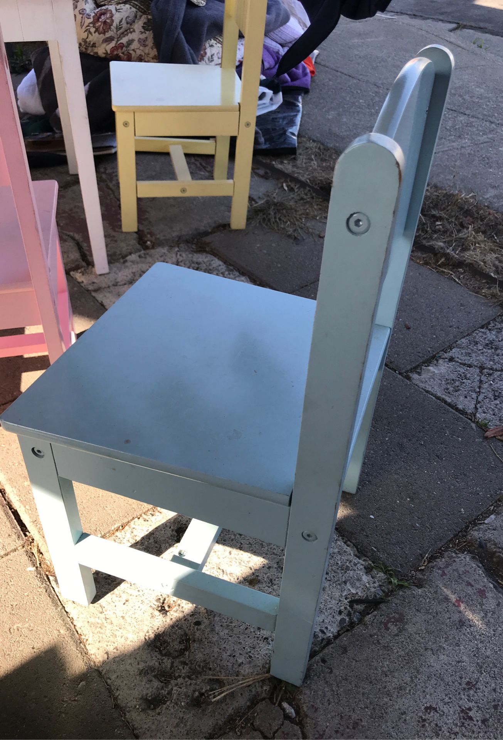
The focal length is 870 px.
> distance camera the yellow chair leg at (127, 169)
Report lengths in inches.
Approximately 68.8 inches.
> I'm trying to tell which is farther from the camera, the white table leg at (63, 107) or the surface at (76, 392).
the white table leg at (63, 107)
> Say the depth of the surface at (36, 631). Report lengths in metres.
Approximately 1.193 metres.
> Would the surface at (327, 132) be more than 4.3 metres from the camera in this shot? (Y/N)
N
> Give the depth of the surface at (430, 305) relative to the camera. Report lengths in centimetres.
Estimated at 170.4 centimetres.
